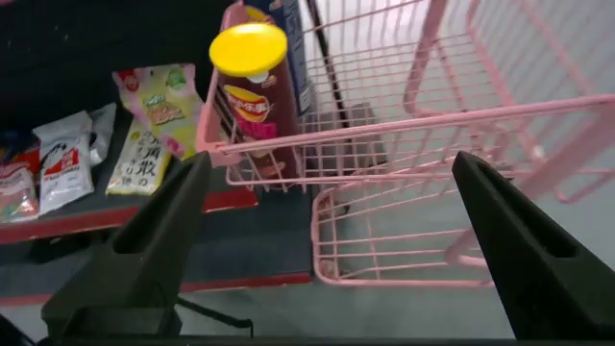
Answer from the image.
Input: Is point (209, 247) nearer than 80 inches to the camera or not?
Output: Yes
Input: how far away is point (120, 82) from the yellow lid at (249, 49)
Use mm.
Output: Close to 390 millimetres.
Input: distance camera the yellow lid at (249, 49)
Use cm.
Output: 28.1 centimetres, roughly.
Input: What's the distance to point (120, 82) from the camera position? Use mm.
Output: The camera is 551 millimetres from point (120, 82).
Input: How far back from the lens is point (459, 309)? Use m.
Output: Around 0.861 metres.
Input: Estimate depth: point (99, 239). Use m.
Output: 1.135 metres from the camera.
